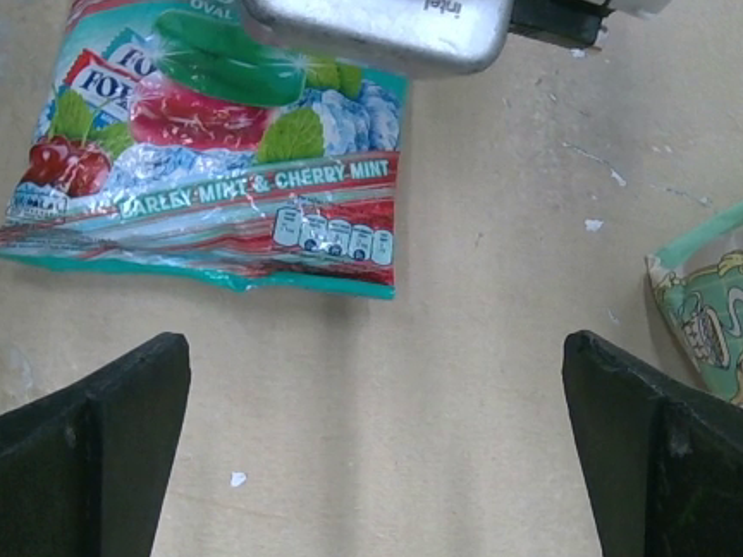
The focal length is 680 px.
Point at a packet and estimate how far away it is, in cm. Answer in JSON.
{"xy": [208, 153], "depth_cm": 21.9}
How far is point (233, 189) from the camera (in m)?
0.220
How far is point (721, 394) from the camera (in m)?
0.235
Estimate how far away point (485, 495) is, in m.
0.250
